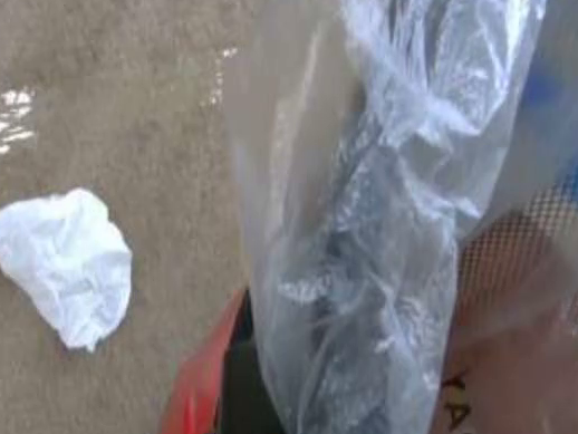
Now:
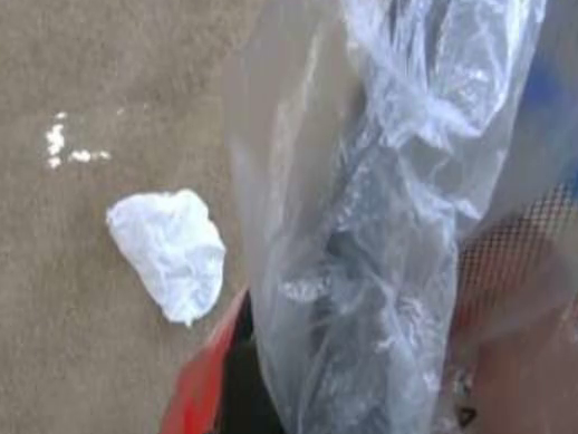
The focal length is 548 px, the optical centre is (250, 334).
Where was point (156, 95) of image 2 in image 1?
[39, 76]
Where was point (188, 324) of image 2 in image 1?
[90, 347]
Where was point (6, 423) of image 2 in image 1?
out of view
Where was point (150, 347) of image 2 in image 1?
[47, 381]
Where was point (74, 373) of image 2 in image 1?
out of view
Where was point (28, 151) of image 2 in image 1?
out of view
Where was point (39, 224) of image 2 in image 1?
out of view
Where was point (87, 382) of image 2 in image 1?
out of view
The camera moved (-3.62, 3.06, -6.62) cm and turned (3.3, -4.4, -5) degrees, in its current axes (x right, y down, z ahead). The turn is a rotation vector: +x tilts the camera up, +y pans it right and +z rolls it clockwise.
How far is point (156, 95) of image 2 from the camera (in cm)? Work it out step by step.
In image 1: (39, 76)
Lens distortion: small, but non-square pixels can throw off triangulation
Estimated depth: about 55.9 cm
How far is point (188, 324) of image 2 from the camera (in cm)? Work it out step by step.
In image 1: (90, 347)
Lens distortion: small
Without the rotation = (90, 347) rotated by (-3.3, 4.4, 5) degrees = (133, 366)
Disparity in x = 133 - 188 = -55 px
Pixels from centre = 133 - 250 = -117 px
Depth = (focal length * move right - pixels from centre * move ahead) / disparity = (548 * (-3.62) - (-117) * (-6.62)) / (-55) = (-1983.76 - 774.54) / (-55) = -2758.3 / (-55) = 50.2 cm
